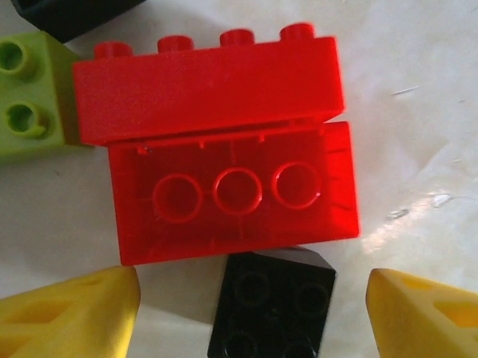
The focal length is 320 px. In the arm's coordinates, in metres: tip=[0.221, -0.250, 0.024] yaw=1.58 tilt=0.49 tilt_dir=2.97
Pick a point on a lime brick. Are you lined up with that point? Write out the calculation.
Lime brick: pixel (28, 93)
Going straight down, the gripper lands at: (253, 283)
Offset right in the picture ~ -0.061 m
Offset up in the picture ~ 0.054 m
Picture right, in the arm's axes = (cos(yaw), sin(yaw)) = (cos(1.58), sin(1.58)) = (-0.009, 1.000)
Picture up, in the arm's axes = (-sin(yaw), cos(yaw)) = (-1.000, -0.009)
Move = offset right * picture right + offset up * picture up = -0.061 * (-0.009, 1.000) + 0.054 * (-1.000, -0.009) = (-0.053, -0.061) m
Goal = tip + move = (0.221, -0.250) + (-0.053, -0.061) = (0.168, -0.311) m
Length of the move = sqrt((-0.053)**2 + (-0.061)**2) = 0.081 m
Lined up (within 0.02 m)? 0.081 >= 0.02, so no
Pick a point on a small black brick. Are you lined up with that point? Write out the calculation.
Small black brick: pixel (272, 302)
Going straight down, the gripper lands at: (253, 283)
Offset right in the picture ~ 0.004 m
Offset up in the picture ~ -0.003 m
Picture right, in the arm's axes = (cos(yaw), sin(yaw)) = (cos(1.58), sin(1.58)) = (-0.009, 1.000)
Picture up, in the arm's axes = (-sin(yaw), cos(yaw)) = (-1.000, -0.009)
Move = offset right * picture right + offset up * picture up = 0.004 * (-0.009, 1.000) + (-0.003) * (-1.000, -0.009) = (0.003, 0.004) m
Goal = tip + move = (0.221, -0.250) + (0.003, 0.004) = (0.224, -0.246) m
Length of the move = sqrt(0.003**2 + 0.004**2) = 0.005 m
Lined up (within 0.02 m)? 0.005 < 0.02, so yes
